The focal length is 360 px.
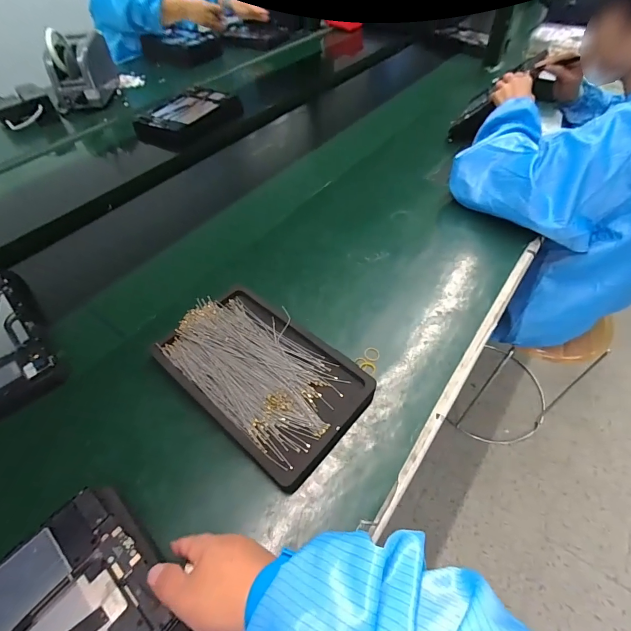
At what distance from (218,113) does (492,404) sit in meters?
1.202

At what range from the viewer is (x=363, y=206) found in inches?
25.77

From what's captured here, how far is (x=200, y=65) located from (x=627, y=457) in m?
1.790

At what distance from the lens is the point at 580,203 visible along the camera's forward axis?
573mm

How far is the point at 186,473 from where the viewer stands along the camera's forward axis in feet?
1.239

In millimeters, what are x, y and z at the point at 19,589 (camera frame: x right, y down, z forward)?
(-244, 226, 300)

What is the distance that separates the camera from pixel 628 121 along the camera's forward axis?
512mm

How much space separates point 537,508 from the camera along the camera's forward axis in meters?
1.036

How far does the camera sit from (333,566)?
0.753ft

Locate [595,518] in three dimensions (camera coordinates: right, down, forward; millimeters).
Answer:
(790, 574, 1027)

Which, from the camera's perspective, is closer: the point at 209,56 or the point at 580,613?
the point at 580,613

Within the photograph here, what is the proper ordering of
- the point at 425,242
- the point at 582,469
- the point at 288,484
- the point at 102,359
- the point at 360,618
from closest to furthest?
the point at 360,618
the point at 288,484
the point at 102,359
the point at 425,242
the point at 582,469

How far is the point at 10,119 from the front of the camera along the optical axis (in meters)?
0.783

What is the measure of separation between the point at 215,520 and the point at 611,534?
1.198 metres

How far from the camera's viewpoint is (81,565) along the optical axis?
0.311 meters

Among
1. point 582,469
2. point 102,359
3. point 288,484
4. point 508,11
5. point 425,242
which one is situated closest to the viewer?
point 288,484

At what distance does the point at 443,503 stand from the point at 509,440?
0.307 m

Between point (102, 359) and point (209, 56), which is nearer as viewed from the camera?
point (102, 359)

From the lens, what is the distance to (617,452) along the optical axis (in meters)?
1.144

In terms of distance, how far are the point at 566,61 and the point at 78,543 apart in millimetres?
1035

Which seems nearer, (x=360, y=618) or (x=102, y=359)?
(x=360, y=618)

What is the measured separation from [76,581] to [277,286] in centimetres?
38.5

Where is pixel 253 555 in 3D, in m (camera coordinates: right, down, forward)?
(-0.048, 0.187, 0.284)
